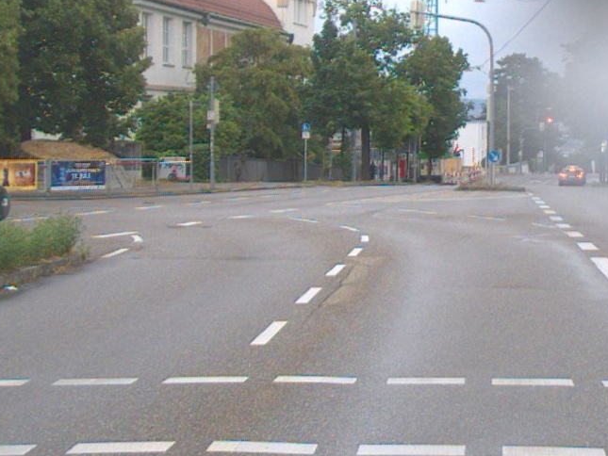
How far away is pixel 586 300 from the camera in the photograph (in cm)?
1474

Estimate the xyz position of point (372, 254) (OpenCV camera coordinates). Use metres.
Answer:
(0.93, 0.35, 20.66)

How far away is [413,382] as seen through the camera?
384 inches

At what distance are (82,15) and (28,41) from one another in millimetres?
2507

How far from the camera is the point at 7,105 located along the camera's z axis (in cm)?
5976

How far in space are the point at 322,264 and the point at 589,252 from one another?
4.09 m

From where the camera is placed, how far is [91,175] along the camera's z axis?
48833 mm

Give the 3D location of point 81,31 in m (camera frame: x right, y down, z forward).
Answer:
(-8.46, -7.23, 59.93)

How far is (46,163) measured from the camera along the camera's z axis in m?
47.9

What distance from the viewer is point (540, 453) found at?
24.5ft

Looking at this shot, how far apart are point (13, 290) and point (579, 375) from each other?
8387 millimetres

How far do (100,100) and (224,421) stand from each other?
55309 millimetres

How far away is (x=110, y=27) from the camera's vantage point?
201ft

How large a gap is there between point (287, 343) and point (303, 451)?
418 cm

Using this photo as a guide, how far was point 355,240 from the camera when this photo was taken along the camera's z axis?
23493 mm

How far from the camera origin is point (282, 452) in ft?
24.9

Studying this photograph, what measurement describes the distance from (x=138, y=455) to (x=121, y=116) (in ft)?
190

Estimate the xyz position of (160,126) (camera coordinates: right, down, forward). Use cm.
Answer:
(-631, -434, 6950)
